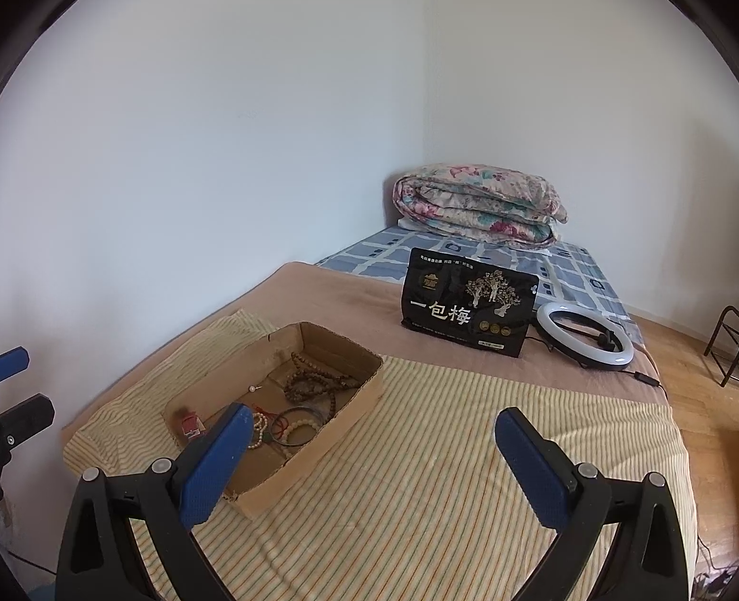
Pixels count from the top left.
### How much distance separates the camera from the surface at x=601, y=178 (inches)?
44.2 inches

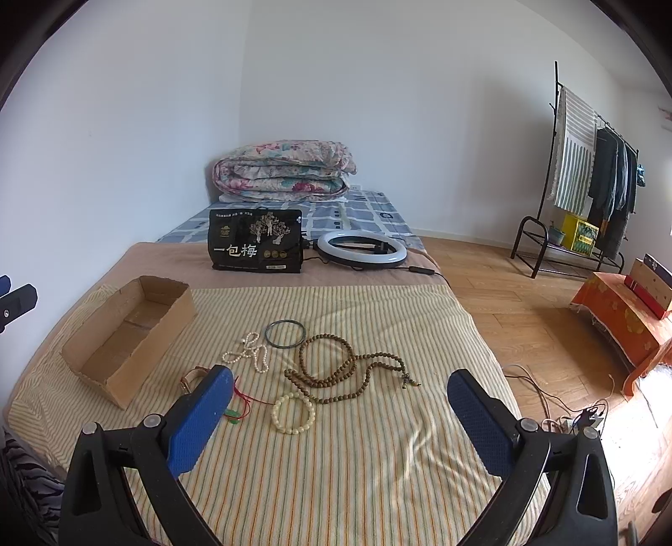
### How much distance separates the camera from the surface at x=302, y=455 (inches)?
10.1 inches

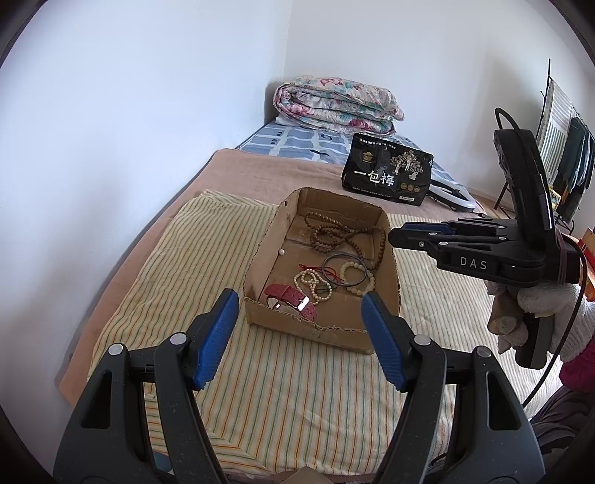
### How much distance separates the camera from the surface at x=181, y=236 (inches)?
14.1 inches

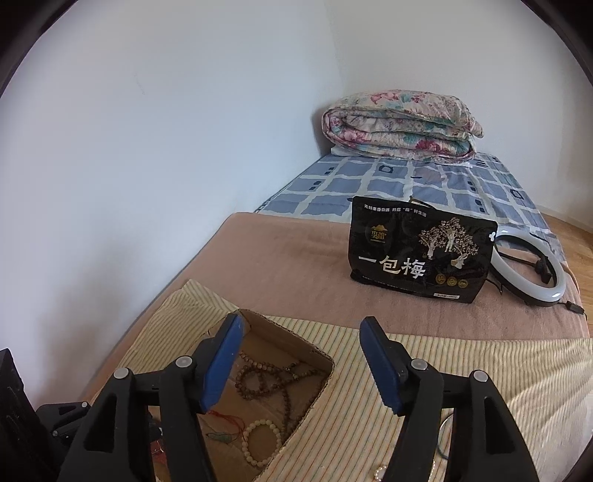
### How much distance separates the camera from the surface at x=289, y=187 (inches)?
32.9 inches

